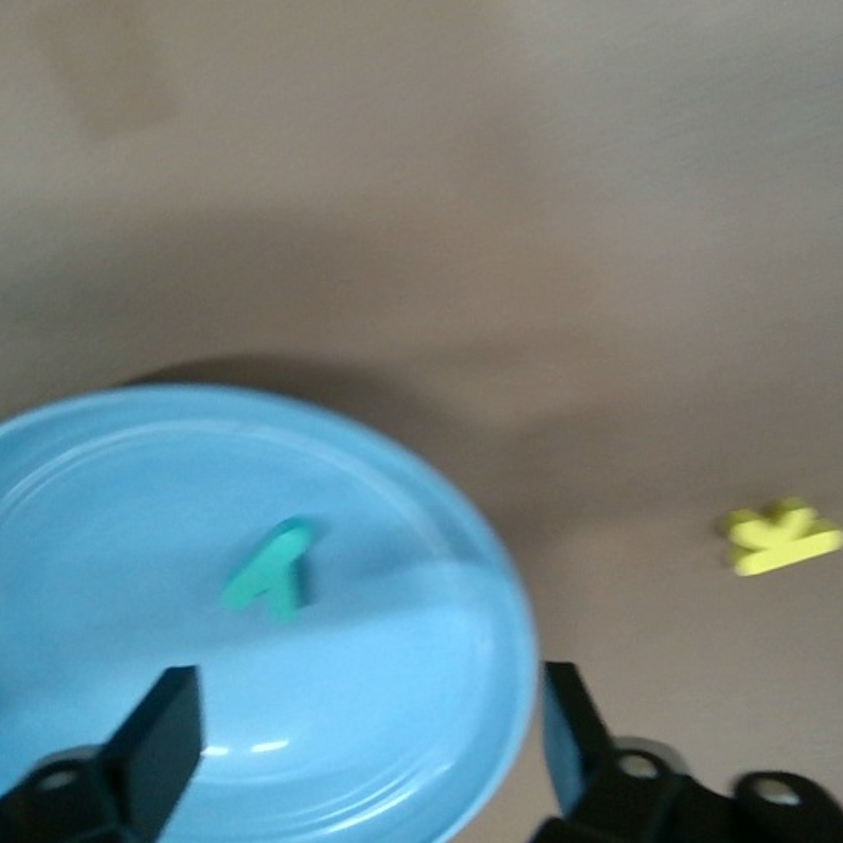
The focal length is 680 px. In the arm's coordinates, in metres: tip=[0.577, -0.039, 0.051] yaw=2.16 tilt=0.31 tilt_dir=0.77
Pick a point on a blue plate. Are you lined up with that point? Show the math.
Blue plate: at (60, 527)
Where the gripper would land: (372, 564)
Gap right in the picture ≈ -0.092 m
Gap up in the picture ≈ 0.019 m
Picture right, in the arm's axes = (cos(yaw), sin(yaw)) = (cos(2.16), sin(2.16)) = (-0.556, 0.831)
Picture up, in the arm's axes = (-sin(yaw), cos(yaw)) = (-0.831, -0.556)
Move = gap right × picture right + gap up × picture up = -0.092 × (-0.556, 0.831) + 0.019 × (-0.831, -0.556) = (0.035, -0.087) m
Goal = tip + move = (0.577, -0.039) + (0.035, -0.087) = (0.612, -0.126) m
Length of the move = √(0.035² + (-0.087)²) = 0.094 m
Lined up (within 0.02 m)? 0.094 ≥ 0.02, so no
